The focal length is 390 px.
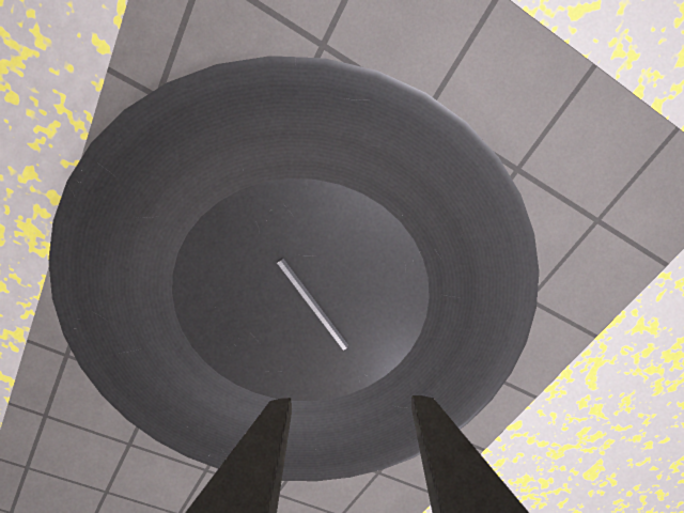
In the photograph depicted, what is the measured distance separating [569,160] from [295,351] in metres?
0.187

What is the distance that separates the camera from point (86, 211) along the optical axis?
0.188m

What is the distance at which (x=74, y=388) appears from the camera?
25.6 cm

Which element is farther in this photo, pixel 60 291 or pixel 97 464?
pixel 97 464

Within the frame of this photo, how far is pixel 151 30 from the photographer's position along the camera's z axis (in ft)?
0.571

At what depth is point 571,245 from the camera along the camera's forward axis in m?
0.222

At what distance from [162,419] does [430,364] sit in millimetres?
171

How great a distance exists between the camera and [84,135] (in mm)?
193

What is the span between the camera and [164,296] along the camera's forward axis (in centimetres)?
22.3

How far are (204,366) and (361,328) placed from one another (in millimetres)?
102

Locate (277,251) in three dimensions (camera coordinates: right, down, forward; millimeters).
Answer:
(-36, -3, 215)

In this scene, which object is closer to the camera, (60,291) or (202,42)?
(202,42)

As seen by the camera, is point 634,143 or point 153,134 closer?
point 153,134

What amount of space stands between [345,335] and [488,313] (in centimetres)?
8.4

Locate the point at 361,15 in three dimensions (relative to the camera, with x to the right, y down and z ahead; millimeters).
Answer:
(9, -107, 174)

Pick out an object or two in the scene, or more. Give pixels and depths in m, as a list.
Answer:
- plate [344, 224]: 0.210 m

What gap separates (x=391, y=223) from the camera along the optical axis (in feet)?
0.689

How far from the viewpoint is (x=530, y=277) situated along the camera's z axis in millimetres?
206
